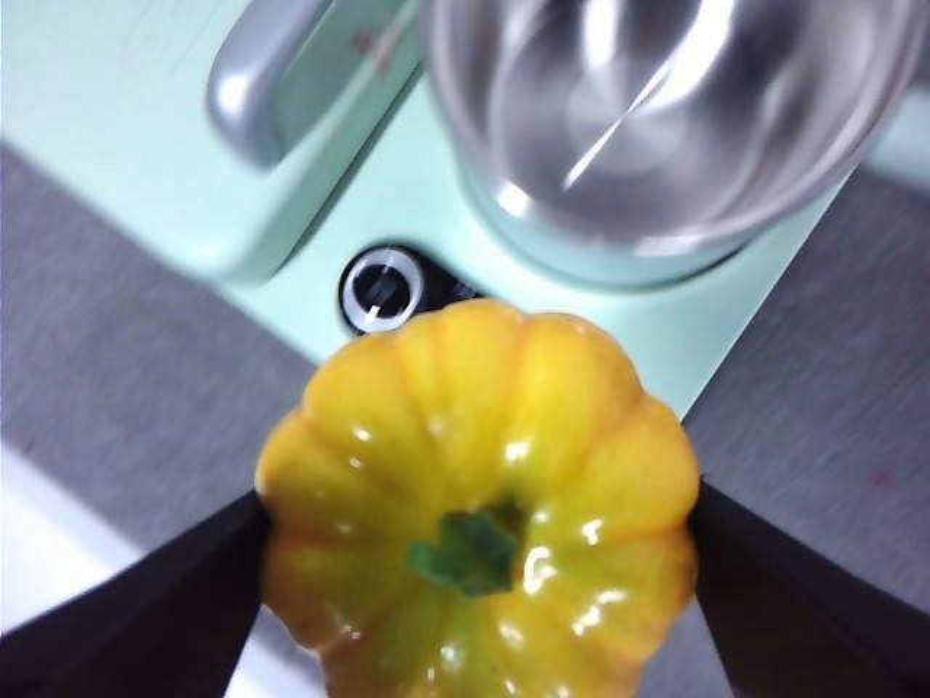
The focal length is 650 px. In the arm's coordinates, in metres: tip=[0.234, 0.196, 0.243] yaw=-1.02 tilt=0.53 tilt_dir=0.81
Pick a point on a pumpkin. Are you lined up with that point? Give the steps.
Pumpkin: at (480, 502)
Spot straight below the gripper: (481, 504)
Gap right in the picture ≈ 0.002 m
Gap up in the picture ≈ 0.003 m
Picture right, in the arm's axes = (cos(yaw), sin(yaw)) = (cos(-1.02), sin(-1.02)) = (0.523, -0.852)
Picture up, in the arm's axes = (-sin(yaw), cos(yaw)) = (0.852, 0.523)
Move = gap right · picture right + gap up · picture up = 0.002 · (0.523, -0.852) + 0.003 · (0.852, 0.523) = (0.004, 0.000) m
New position = tip + move = (0.234, 0.196) + (0.004, 0.000) = (0.238, 0.196) m
Distance to move = √(0.004² + 0.000²) = 0.004 m
Lined up (within 0.02 m)? 0.004 < 0.02, so yes
